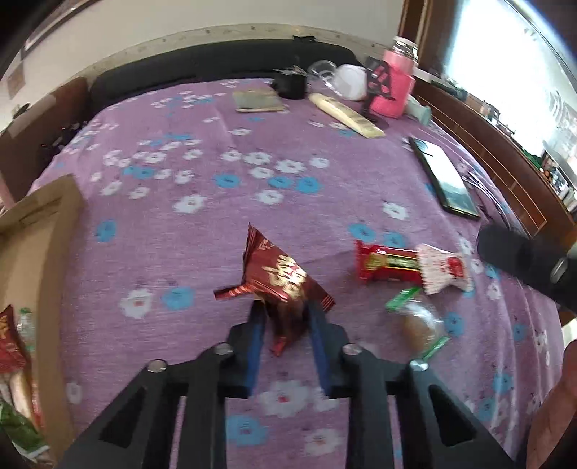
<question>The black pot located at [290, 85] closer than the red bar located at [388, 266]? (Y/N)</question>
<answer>N.</answer>
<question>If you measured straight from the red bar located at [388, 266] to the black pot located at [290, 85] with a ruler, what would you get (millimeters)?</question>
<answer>About 383 millimeters, straight-line.</answer>
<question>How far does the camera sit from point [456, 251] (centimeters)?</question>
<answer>Approximately 17.5 centimeters.</answer>
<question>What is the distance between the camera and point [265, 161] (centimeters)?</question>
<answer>About 21.9 centimeters.</answer>
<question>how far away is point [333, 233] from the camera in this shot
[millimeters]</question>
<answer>Approximately 173 millimeters.</answer>
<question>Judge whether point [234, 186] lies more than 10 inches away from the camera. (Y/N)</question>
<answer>N.</answer>
